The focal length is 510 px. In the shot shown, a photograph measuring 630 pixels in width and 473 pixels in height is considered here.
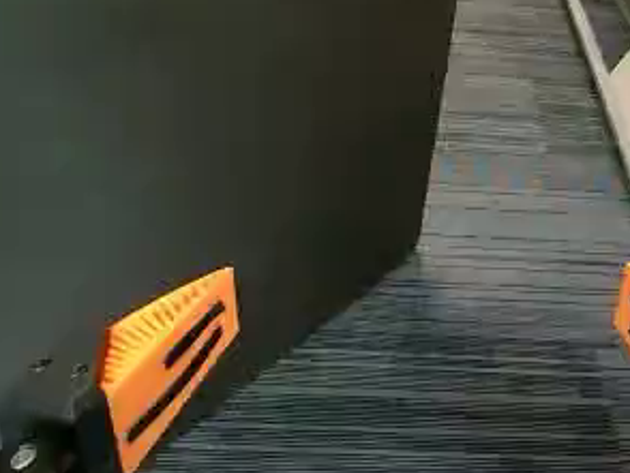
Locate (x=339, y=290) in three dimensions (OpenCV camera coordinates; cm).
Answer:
(5.4, 10.5, 107.4)

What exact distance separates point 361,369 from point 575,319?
487 mm

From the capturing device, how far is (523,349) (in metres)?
1.066

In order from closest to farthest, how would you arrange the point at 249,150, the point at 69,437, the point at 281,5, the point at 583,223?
the point at 69,437 → the point at 281,5 → the point at 249,150 → the point at 583,223

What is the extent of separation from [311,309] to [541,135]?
858 mm

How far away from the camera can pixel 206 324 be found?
0.617ft

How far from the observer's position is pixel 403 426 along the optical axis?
3.331 feet

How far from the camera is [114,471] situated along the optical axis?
140mm

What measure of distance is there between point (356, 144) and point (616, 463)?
77.7 centimetres

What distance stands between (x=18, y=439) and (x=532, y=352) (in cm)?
109.4

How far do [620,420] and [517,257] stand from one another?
0.397 meters

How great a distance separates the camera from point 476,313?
1.119m

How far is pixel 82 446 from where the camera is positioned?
0.428ft

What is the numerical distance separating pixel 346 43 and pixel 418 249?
67.6cm

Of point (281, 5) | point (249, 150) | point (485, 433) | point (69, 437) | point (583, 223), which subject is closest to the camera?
point (69, 437)

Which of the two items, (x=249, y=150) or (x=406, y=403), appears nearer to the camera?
(x=249, y=150)

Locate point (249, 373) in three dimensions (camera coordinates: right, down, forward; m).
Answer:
(-0.116, 0.256, 1.067)

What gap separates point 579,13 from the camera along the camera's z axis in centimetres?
153.2

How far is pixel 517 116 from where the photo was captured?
143.9 cm

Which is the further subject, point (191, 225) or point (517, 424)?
point (517, 424)

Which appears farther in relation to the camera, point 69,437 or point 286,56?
point 286,56

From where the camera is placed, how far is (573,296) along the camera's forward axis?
1120mm

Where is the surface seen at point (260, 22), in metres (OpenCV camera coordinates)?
(-0.060, -0.237, 0.557)
